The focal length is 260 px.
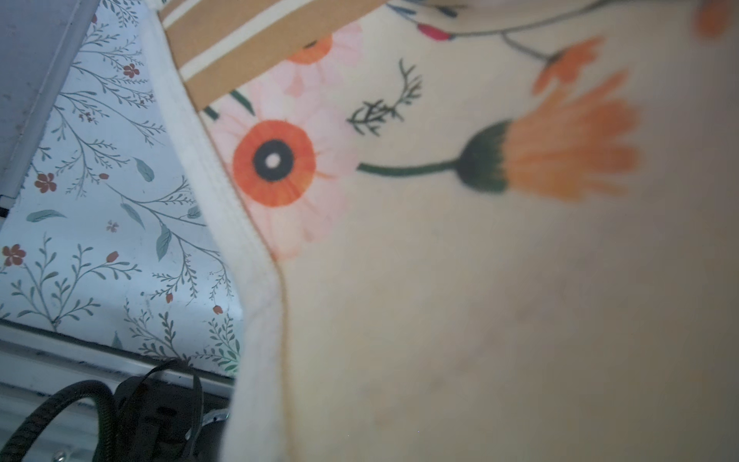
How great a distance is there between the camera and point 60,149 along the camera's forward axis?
238mm

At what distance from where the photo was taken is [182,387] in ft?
0.724

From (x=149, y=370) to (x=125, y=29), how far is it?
309mm

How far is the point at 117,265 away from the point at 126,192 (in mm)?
62

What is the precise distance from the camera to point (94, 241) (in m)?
0.231

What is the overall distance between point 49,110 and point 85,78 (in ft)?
0.143

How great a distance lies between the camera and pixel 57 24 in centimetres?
27.4

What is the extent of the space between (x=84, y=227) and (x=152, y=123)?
107mm

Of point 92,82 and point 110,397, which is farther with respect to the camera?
point 92,82

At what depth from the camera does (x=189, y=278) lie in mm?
235

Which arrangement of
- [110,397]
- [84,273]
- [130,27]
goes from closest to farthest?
1. [110,397]
2. [84,273]
3. [130,27]

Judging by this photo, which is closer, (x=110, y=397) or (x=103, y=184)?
(x=110, y=397)

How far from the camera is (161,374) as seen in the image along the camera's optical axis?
0.728 ft

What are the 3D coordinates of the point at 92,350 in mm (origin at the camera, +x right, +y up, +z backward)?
(-226, -99, -222)

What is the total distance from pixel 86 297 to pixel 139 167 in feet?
0.382

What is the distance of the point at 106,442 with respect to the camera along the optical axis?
0.639 feet

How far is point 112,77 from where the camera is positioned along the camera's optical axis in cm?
25.0

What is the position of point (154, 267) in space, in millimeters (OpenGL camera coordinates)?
(-180, -33, -233)

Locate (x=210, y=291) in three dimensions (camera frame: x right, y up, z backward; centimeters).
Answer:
(-13.1, -5.3, -23.5)

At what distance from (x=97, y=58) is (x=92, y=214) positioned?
14.6 centimetres

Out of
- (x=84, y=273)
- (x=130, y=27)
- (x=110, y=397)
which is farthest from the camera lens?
(x=130, y=27)

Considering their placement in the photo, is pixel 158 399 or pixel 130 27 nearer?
pixel 158 399

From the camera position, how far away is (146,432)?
0.204 meters
